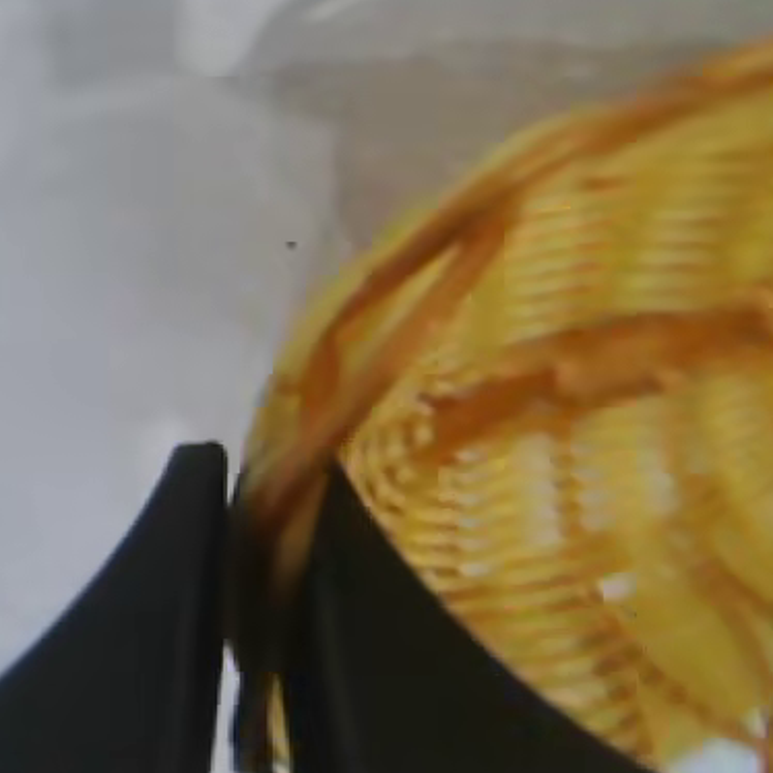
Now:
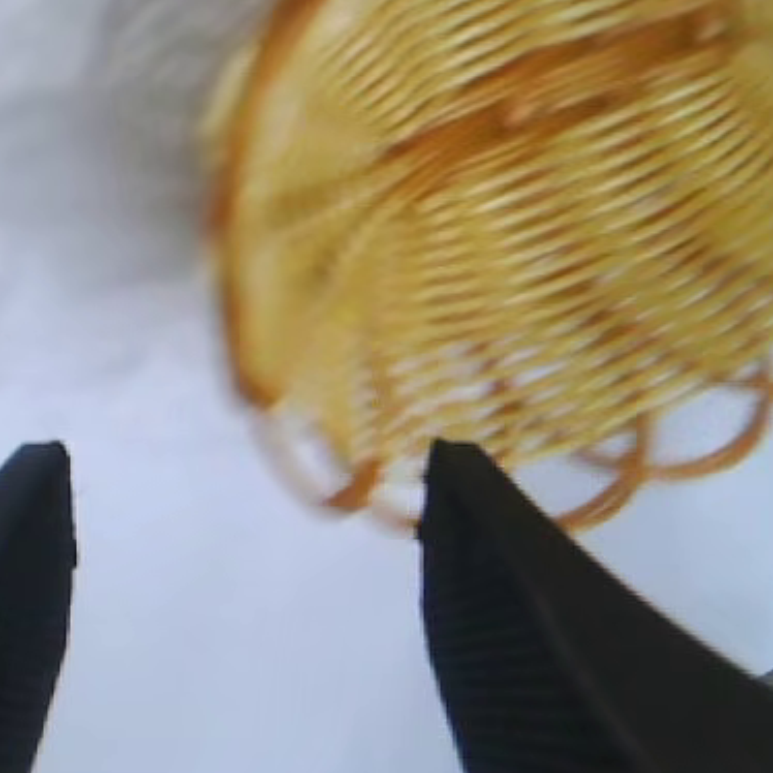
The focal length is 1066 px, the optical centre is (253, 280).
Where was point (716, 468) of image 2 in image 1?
out of view
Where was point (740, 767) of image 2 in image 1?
on the gripper
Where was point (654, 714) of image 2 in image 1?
on the gripper
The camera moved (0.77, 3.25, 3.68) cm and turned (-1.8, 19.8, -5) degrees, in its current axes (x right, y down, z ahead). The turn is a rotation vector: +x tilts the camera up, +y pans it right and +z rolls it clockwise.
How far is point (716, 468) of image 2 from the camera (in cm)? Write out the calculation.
Same point in image 1: out of view, so can't triangulate
Depth by eye: about 29.7 cm
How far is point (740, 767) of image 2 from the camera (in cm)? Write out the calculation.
Same point in image 1: it moves with the camera, so can't triangulate
Depth by eye: about 6.4 cm
